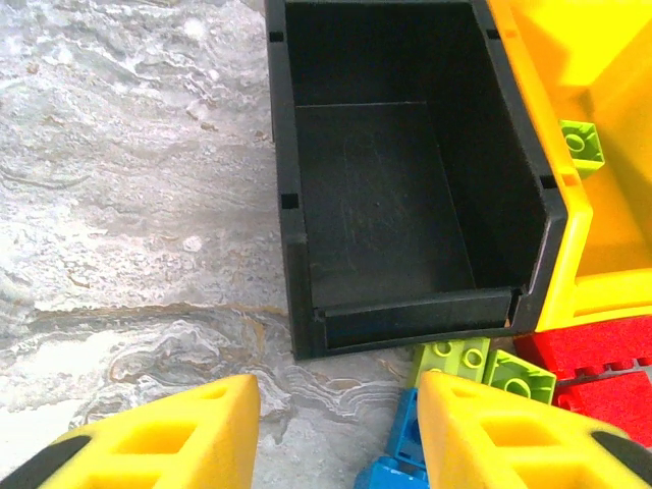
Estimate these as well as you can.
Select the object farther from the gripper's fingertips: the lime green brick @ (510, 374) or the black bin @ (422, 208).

the black bin

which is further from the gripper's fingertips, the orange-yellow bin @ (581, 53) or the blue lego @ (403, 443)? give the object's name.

the orange-yellow bin

